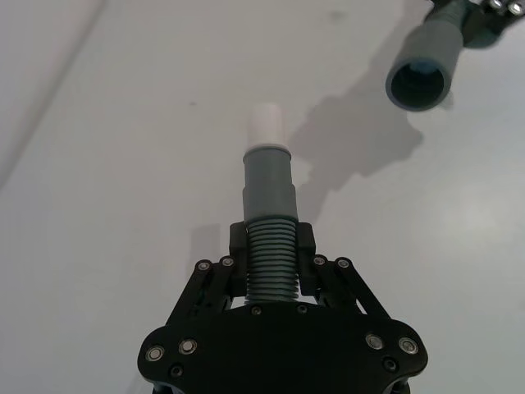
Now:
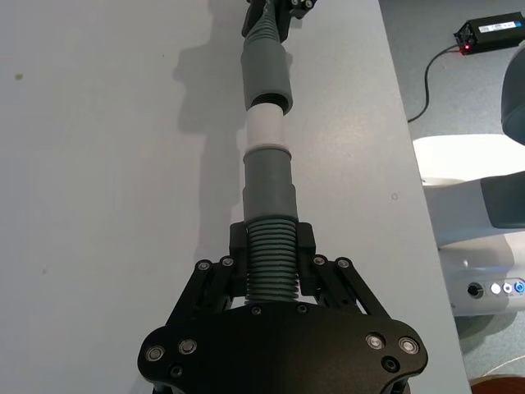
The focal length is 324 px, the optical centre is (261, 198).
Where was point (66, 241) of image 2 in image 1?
[191, 250]
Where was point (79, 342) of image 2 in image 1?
hidden
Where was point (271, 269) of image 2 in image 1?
moved
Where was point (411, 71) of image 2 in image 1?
out of view
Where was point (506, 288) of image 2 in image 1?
out of view
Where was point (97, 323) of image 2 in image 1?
hidden
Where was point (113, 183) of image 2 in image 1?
[240, 211]
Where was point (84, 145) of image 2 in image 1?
[226, 173]
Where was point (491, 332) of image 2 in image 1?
out of view
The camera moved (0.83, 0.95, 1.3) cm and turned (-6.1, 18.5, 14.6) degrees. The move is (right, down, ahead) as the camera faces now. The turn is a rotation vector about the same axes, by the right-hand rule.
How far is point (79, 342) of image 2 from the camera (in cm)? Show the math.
Same point in image 1: hidden, so can't triangulate
Estimated depth ≈ 20.9 cm
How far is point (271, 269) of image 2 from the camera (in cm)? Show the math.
Same point in image 1: it moved, so can't triangulate
Estimated depth ≈ 15.3 cm
